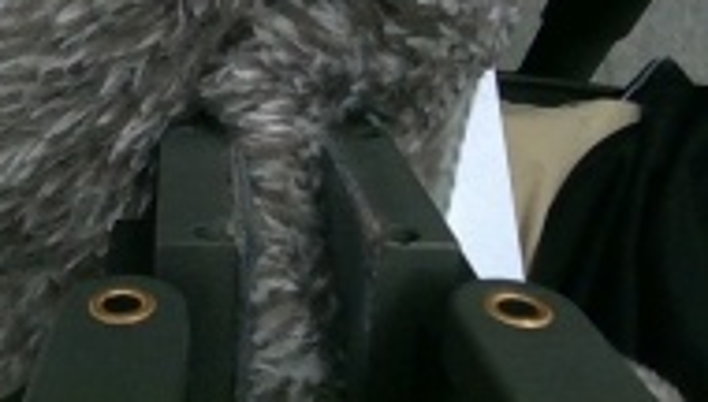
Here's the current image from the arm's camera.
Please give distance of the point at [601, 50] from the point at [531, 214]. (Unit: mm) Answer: roughly 221 mm
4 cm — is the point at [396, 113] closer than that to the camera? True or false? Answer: false
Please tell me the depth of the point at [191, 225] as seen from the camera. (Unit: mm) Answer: roughly 79 mm
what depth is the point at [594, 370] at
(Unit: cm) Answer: roughly 6.9 cm
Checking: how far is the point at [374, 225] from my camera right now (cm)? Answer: roughly 8.3 cm
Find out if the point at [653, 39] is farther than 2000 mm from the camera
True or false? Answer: false
